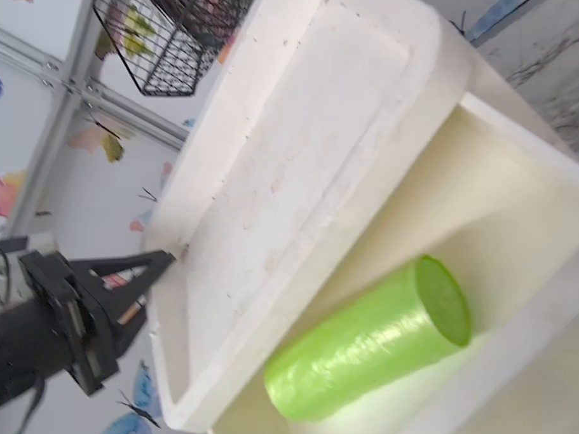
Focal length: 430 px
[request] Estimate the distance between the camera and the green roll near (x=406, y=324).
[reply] 8.2 inches
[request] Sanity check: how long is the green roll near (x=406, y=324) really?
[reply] 5.1 inches
